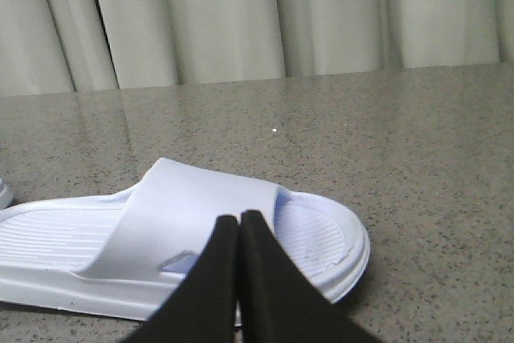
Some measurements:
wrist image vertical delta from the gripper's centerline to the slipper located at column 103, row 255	Down 0.060 meters
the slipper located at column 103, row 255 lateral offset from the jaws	Left 0.067 meters
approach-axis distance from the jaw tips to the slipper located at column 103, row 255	0.076 meters
